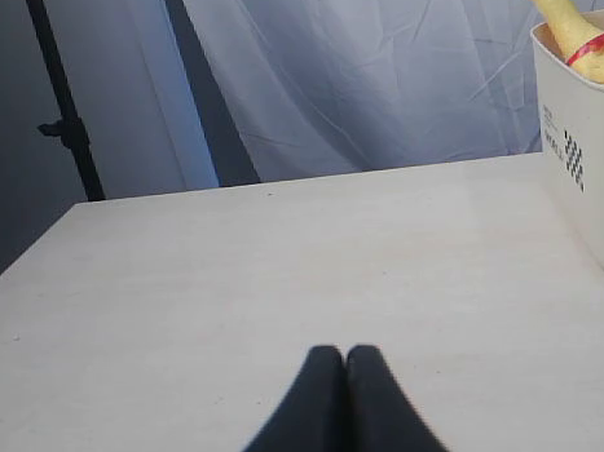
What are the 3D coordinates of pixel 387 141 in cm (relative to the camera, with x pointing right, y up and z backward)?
(12.0, 11.9, -88.6)

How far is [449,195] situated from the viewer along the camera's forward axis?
2.015 feet

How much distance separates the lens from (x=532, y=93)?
0.78m

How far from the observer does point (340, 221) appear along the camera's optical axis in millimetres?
609

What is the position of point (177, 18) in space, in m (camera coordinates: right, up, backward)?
(-0.189, 0.318, -0.990)

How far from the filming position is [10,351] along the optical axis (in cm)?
51.8

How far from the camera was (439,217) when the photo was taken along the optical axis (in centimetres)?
57.9

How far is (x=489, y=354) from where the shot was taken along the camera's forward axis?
0.41 m

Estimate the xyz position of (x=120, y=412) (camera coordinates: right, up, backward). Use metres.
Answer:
(-0.118, -0.122, -0.428)

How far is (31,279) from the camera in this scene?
0.62 m

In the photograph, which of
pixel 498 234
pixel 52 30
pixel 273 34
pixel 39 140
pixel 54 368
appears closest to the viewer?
pixel 54 368

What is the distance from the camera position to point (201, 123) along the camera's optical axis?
1.08 metres

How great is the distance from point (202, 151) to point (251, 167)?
0.415 feet

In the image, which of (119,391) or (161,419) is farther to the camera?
(119,391)

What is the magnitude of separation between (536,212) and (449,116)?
11.96 inches

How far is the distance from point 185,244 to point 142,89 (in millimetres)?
558

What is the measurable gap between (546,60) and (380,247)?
0.665 ft

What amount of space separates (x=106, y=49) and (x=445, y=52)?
57.9 cm

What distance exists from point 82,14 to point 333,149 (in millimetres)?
452

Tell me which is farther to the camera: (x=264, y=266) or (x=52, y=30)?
(x=52, y=30)

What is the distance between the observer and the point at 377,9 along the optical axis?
2.555 feet

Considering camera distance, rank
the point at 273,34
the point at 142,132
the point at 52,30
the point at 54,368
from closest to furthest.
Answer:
the point at 54,368
the point at 52,30
the point at 273,34
the point at 142,132

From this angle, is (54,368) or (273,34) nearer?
(54,368)
